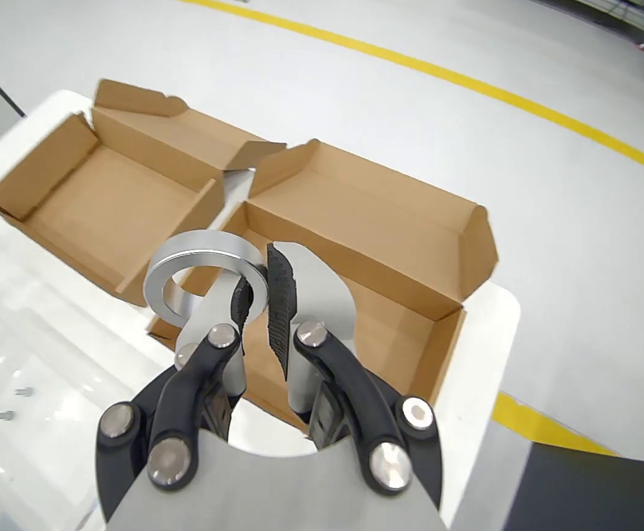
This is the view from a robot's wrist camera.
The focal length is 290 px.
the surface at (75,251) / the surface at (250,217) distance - 29.0 centimetres
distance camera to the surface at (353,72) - 167.5 centimetres
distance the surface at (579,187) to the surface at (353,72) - 132.9 centimetres
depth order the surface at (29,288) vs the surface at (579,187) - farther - The surface at (579,187)
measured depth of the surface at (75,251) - 41.7 centimetres
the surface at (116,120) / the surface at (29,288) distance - 31.3 centimetres
